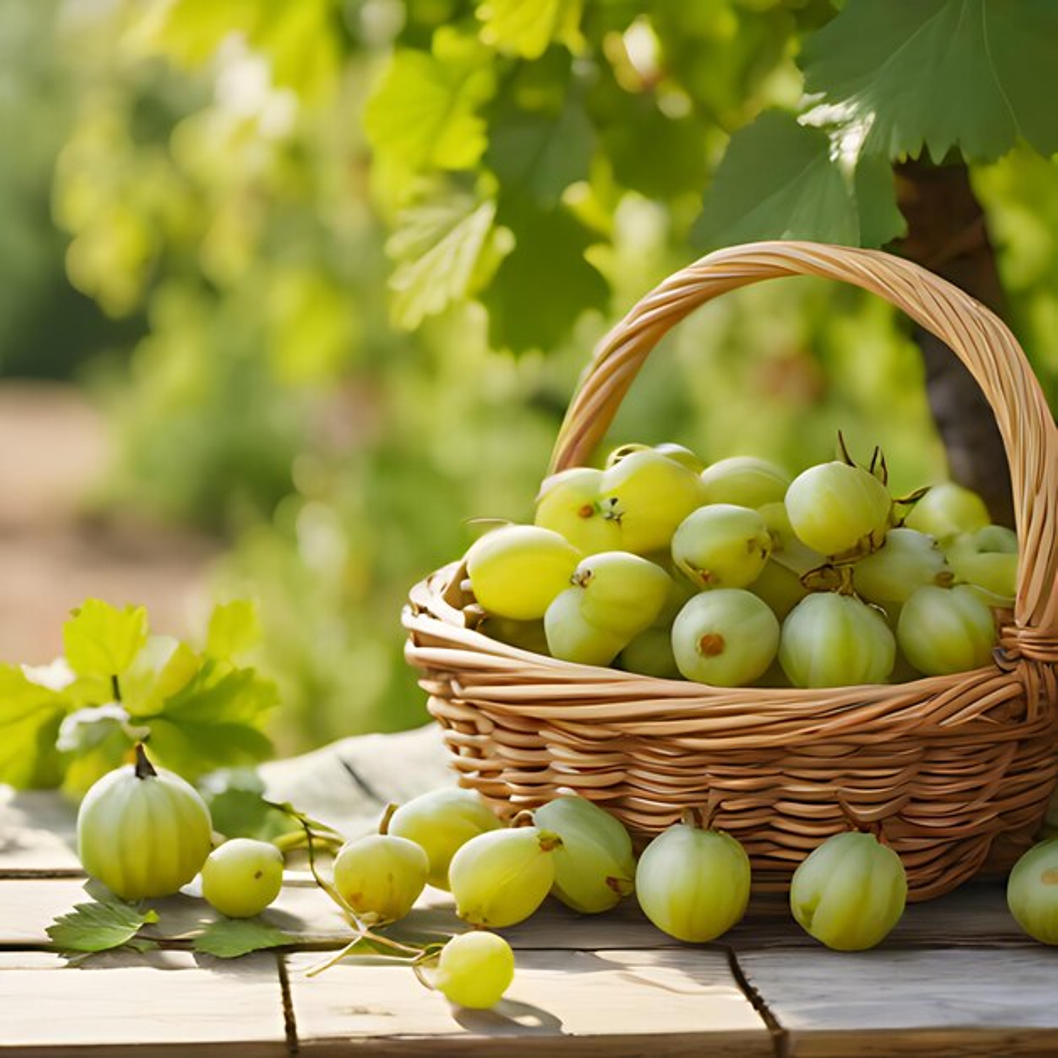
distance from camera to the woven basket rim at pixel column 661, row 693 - 59.3 centimetres.
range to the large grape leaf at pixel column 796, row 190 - 67.7 centimetres.
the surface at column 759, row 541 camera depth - 61.7 centimetres.
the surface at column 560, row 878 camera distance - 61.0 centimetres.
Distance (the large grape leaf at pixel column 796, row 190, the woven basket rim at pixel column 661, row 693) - 16.1 centimetres.
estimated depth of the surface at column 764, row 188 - 68.3 centimetres.
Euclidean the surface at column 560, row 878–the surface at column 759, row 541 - 9.6 centimetres.
